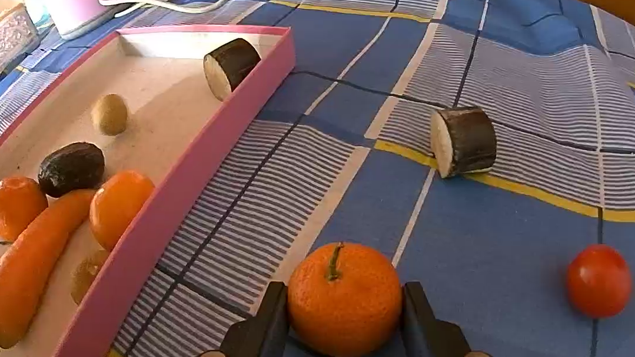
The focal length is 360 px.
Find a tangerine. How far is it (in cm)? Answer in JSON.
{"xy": [344, 300], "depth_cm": 10.2}
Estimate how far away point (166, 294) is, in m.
0.134
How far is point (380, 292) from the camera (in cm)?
10.5
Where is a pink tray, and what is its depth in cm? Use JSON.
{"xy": [163, 220], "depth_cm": 14.3}
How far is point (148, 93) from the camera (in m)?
0.232
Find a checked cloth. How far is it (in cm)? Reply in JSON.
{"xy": [528, 232], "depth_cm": 14.8}
